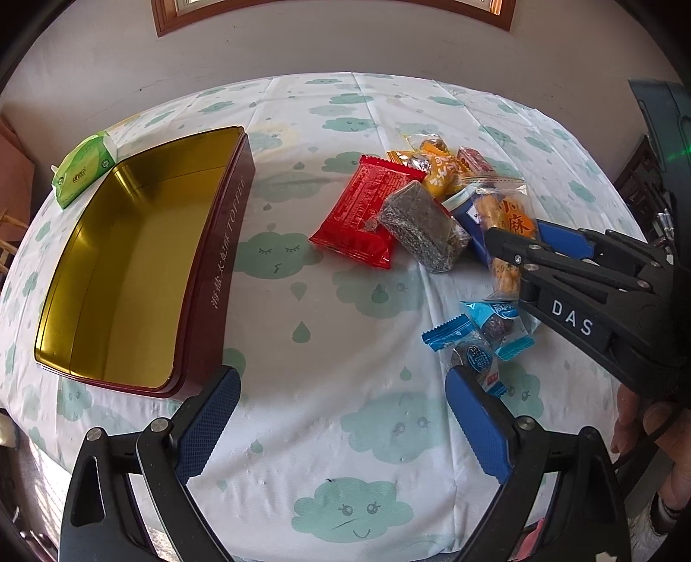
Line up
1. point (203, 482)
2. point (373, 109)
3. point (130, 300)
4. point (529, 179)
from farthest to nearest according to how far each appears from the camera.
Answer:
point (373, 109), point (529, 179), point (130, 300), point (203, 482)

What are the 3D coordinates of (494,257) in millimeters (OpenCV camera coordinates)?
(100, -24, 157)

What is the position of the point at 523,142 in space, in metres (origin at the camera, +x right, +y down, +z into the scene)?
(0.298, -0.252, 0.314)

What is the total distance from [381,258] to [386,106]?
29.5cm

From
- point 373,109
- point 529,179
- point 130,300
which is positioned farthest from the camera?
point 373,109

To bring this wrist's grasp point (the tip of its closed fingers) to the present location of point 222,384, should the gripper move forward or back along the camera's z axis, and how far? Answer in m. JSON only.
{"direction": "back", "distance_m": 0.037}

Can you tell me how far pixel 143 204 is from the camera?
0.226 metres

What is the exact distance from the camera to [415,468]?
128 millimetres

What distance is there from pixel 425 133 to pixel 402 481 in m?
0.364

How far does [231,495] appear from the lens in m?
0.116

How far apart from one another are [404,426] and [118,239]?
313 millimetres

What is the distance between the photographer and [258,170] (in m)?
0.243

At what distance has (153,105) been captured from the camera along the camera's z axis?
0.812m

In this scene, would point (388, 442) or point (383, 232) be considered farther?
point (383, 232)

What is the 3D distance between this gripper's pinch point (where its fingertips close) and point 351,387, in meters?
0.030

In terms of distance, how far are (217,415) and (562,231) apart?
21.6cm

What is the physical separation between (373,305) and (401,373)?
0.049 m

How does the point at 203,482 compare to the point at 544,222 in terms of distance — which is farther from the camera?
the point at 544,222

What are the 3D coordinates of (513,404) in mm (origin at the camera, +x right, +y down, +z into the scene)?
(115, 75, 143)

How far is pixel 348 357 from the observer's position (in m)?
0.160

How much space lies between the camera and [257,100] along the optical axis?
33.8 cm

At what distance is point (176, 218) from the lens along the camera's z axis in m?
0.213

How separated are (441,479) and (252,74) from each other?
1.353 meters

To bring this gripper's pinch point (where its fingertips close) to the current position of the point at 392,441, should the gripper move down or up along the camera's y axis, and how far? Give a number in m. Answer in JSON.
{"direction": "down", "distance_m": 0.051}

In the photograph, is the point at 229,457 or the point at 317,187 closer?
the point at 229,457

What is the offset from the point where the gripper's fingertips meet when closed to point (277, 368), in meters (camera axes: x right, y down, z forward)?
(-0.040, 0.011, 0.025)

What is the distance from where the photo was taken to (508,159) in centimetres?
27.6
